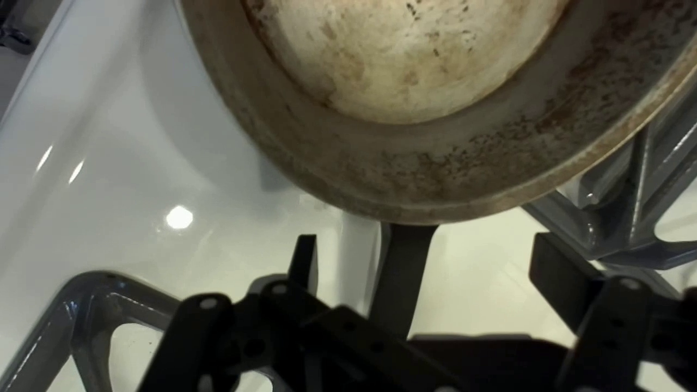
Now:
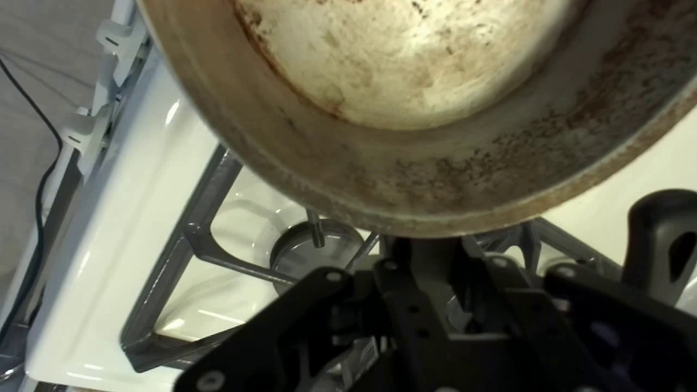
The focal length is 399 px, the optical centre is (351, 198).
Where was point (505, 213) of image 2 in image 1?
moved
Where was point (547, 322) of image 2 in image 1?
on the gripper
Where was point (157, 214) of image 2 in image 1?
out of view
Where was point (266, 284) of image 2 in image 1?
out of view
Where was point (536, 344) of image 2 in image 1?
on the gripper
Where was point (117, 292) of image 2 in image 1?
out of view
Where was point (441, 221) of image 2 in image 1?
moved
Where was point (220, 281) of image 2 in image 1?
out of view
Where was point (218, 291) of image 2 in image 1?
out of view
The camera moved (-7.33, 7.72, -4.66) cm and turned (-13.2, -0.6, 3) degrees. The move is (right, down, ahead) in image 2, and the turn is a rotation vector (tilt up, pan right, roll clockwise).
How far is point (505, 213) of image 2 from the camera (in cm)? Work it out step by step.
Match in image 1: it moved, so can't triangulate
Depth by eye ≈ 12.1 cm
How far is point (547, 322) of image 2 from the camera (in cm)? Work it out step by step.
Match in image 1: it moves with the camera, so can't triangulate
Depth by eye ≈ 9.2 cm
